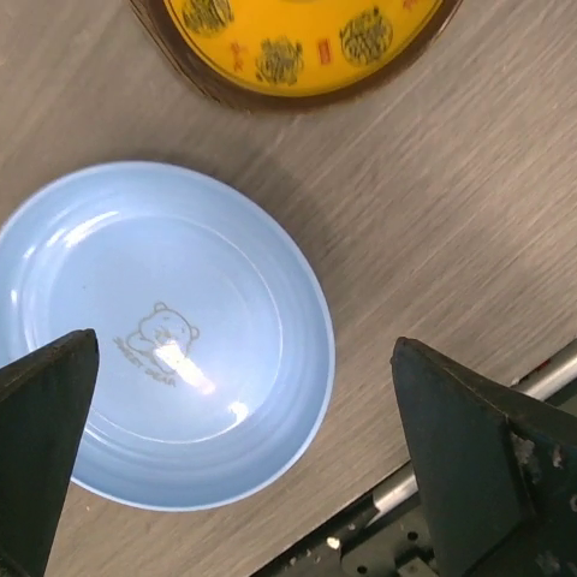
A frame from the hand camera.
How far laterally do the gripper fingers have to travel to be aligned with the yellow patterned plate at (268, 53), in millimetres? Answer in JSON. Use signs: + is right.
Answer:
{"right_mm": 10}
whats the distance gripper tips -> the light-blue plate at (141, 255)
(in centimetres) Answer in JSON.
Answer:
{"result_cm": 15.4}
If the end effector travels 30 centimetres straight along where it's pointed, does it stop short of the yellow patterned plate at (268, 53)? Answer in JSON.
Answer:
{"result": false}
